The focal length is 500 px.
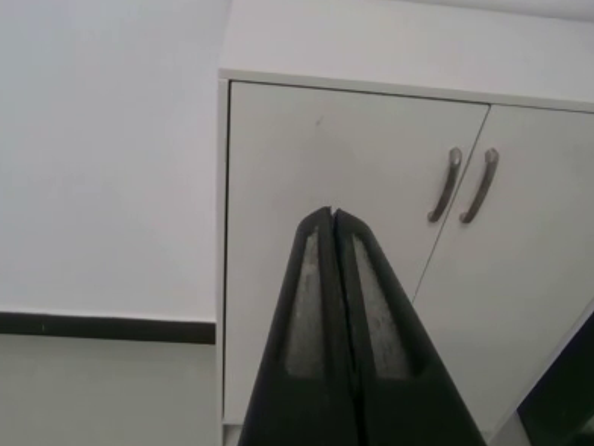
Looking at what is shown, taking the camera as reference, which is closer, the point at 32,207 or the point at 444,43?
the point at 444,43

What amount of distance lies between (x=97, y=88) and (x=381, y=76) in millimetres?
511

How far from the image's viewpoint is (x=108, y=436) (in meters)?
1.04

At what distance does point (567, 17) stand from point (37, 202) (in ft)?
3.19

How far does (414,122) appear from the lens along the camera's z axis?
528 mm

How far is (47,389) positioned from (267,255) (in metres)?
0.77

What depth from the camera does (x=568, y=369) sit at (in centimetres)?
101.3

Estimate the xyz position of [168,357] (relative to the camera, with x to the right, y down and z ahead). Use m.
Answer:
(-0.312, 0.327, 1.185)

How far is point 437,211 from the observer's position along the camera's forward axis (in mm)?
599

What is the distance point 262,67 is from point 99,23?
399mm

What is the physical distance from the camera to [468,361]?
2.716 feet

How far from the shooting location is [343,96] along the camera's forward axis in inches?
19.71

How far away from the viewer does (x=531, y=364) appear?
839 millimetres

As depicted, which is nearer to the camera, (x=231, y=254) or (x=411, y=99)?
(x=411, y=99)

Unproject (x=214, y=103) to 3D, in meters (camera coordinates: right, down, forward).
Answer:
(-0.137, -0.197, 0.829)

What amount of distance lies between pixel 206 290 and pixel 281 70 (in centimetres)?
72.8

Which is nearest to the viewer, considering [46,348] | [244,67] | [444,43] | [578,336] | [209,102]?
[244,67]

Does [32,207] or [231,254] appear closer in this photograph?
[231,254]

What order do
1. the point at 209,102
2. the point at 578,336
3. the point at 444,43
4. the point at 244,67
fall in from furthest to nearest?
1. the point at 578,336
2. the point at 209,102
3. the point at 444,43
4. the point at 244,67

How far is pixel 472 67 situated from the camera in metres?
0.56

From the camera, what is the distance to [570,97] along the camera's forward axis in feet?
1.75

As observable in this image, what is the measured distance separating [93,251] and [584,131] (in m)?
0.90

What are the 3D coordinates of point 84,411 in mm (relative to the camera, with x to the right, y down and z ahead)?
(-473, 419, 1067)
